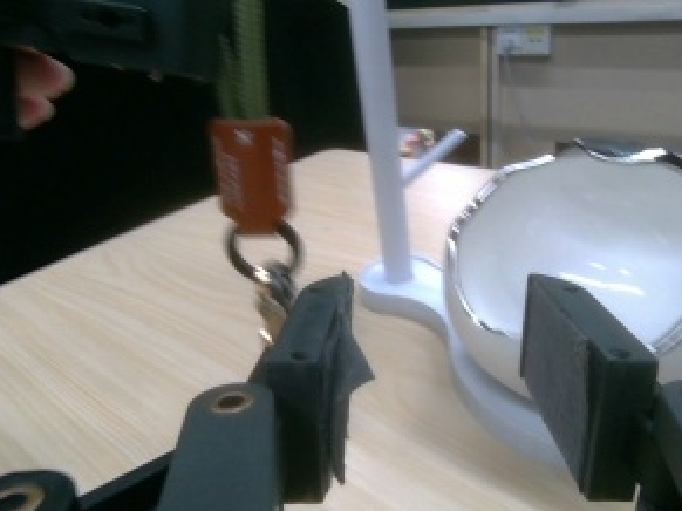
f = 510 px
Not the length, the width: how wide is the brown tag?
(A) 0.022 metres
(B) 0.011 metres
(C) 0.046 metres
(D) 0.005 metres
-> A
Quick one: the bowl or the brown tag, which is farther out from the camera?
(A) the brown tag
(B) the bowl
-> B
